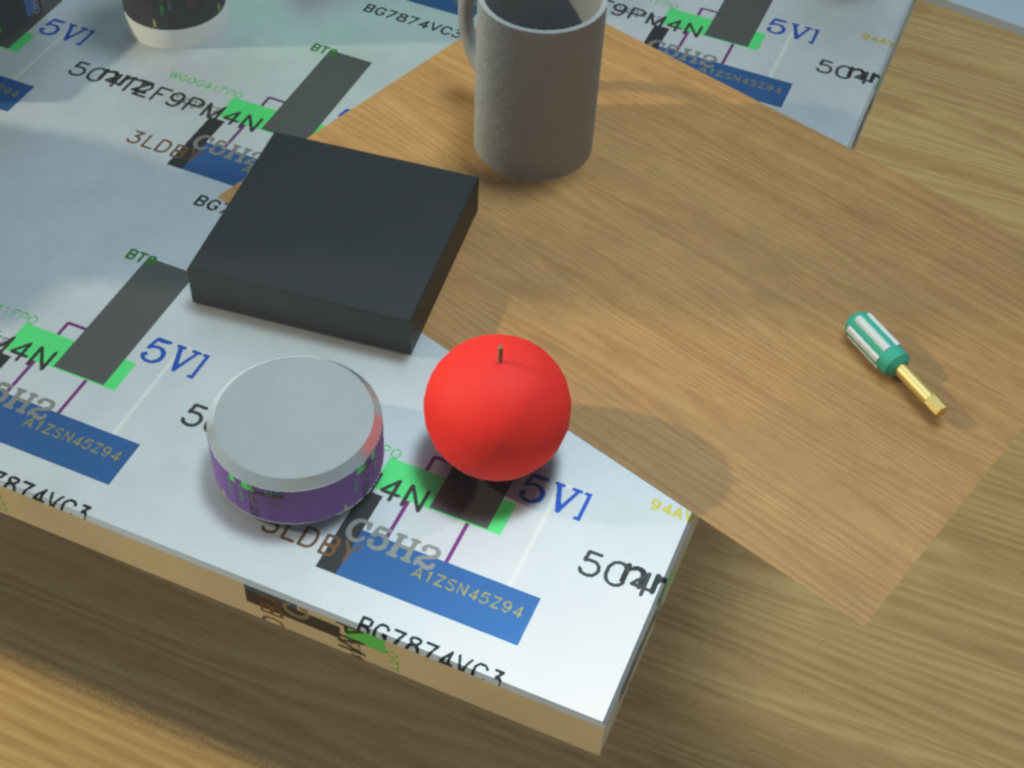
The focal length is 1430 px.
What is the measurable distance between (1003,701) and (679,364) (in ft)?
2.40

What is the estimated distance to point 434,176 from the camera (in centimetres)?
82.2

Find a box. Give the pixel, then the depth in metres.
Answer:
[336, 242], 0.782 metres

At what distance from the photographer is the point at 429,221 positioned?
79.6cm

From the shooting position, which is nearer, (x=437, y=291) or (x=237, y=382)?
(x=237, y=382)

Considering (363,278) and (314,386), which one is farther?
(363,278)

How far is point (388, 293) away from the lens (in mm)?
758

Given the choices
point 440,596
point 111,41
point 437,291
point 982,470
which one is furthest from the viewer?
point 111,41

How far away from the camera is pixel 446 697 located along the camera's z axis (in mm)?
1304

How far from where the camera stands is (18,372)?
0.75 metres

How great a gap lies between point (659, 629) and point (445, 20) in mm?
647

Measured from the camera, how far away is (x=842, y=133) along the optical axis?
90.6 centimetres

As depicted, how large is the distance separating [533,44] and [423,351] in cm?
18.2

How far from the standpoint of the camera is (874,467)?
72.8cm

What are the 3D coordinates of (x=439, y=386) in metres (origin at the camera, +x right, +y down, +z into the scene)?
(-0.035, 0.001, 0.680)

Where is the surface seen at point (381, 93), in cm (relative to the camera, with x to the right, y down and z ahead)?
(-8.4, -18.6, 91.4)

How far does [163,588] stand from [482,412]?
793mm

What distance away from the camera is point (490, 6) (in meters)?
0.83
